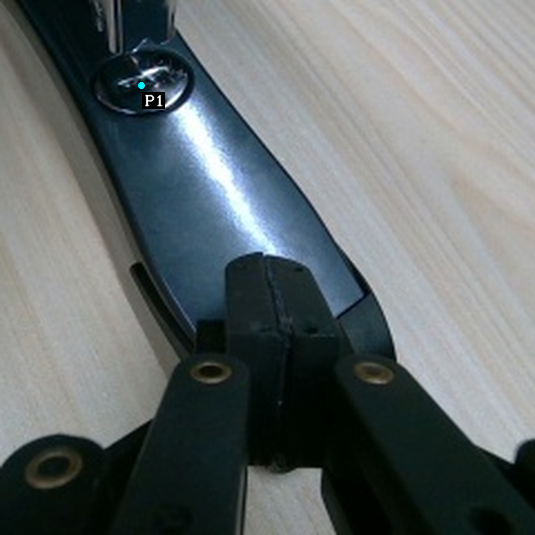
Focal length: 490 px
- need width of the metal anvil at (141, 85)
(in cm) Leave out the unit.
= 2.8
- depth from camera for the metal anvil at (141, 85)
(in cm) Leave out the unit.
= 13.8
